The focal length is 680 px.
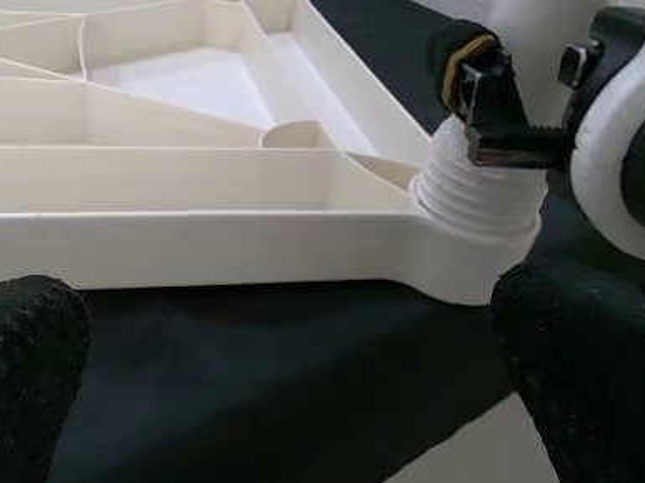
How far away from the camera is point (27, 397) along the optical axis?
7.4 cm

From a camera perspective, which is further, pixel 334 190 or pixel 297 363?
pixel 334 190

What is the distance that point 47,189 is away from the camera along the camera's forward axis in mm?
259

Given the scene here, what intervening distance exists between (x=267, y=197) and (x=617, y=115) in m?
0.15

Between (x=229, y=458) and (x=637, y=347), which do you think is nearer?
(x=637, y=347)

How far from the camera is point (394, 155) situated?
0.35 meters

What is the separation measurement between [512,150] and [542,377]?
0.467 ft

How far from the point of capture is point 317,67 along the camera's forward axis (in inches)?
17.99

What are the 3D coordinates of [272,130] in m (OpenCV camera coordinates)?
(-0.024, -0.051, 0.316)

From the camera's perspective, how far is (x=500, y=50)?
0.22m

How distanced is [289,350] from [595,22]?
14.9cm

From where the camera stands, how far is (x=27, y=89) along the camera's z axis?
31.6 centimetres

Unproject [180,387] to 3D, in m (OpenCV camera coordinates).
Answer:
(-0.047, 0.049, 0.223)

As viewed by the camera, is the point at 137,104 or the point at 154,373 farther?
the point at 137,104

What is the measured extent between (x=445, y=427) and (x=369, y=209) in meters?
0.10

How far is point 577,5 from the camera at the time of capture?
8.77 inches

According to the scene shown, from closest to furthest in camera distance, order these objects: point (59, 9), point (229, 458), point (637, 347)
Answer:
point (637, 347), point (229, 458), point (59, 9)

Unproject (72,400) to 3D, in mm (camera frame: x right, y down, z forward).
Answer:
(-35, 23, 93)

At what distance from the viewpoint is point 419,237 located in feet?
0.91

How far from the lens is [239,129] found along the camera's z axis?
0.31 metres

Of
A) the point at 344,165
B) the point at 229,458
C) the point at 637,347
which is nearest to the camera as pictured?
the point at 637,347
